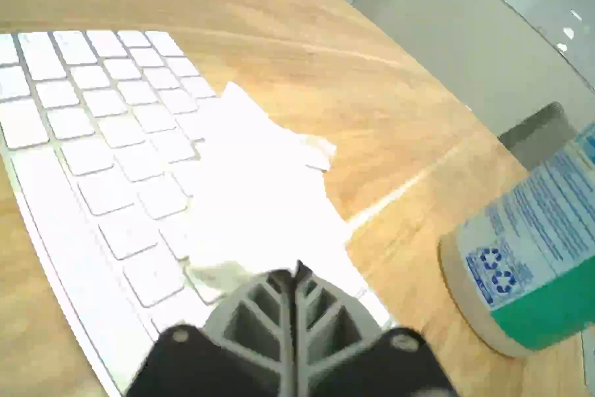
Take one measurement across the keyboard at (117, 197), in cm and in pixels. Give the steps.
Actual span: about 6.9 cm
Endpoints: (26, 228), (198, 171)
Span in pixels = sqrt((198 - 26)^2 + (228 - 171)^2) = 181 px
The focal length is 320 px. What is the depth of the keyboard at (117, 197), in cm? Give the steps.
Distance from the camera = focal length * actual span / span in pixels = 320 * 6.9 / 181 = 12.2 cm
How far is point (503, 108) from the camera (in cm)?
213.0
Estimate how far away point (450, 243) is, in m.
0.23
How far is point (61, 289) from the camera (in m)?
0.09
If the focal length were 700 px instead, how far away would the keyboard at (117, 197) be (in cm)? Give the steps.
Distance from the camera = focal length * actual span / span in pixels = 700 * 6.9 / 181 = 26.7 cm
